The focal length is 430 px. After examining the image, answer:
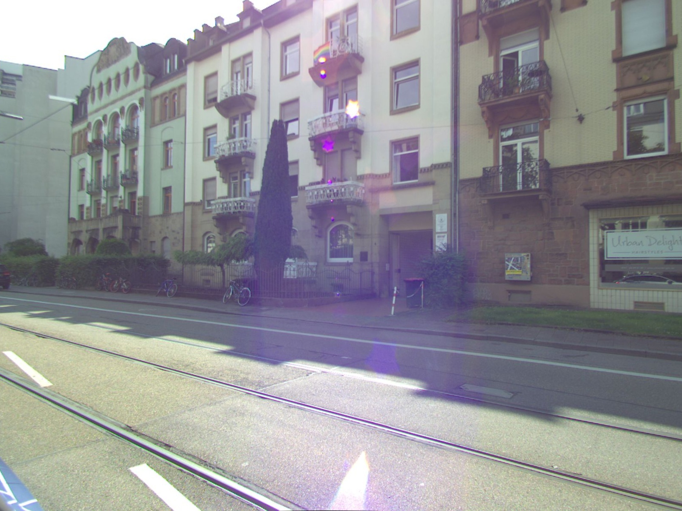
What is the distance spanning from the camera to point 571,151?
15.7 m

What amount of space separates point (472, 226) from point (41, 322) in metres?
15.3

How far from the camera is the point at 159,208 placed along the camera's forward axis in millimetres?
31970

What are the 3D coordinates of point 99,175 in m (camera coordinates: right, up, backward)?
(-22.16, 7.16, -38.43)

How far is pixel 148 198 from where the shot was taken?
32834 millimetres

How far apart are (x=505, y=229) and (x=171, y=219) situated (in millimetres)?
23628

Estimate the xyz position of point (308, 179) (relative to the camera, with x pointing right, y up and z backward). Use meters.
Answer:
(-1.80, 4.03, -23.33)

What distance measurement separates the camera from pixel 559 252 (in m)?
15.9

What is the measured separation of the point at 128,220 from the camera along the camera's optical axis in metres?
31.7

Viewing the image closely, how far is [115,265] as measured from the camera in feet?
84.6

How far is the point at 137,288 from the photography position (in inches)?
968

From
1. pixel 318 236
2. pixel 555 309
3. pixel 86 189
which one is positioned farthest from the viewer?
pixel 86 189

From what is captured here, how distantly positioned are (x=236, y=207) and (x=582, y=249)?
17.7 metres

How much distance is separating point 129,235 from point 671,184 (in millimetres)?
32037

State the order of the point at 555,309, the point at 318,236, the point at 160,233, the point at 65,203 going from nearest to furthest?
1. the point at 555,309
2. the point at 318,236
3. the point at 160,233
4. the point at 65,203

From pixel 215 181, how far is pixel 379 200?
1323 centimetres

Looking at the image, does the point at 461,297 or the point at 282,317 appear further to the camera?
the point at 461,297

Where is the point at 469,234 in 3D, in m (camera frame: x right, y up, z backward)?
(5.36, 0.83, -17.82)

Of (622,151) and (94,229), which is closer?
(622,151)

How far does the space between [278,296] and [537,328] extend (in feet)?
32.0

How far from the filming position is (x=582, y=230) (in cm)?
1544

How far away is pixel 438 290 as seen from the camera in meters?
15.3

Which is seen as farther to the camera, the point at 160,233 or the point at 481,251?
the point at 160,233
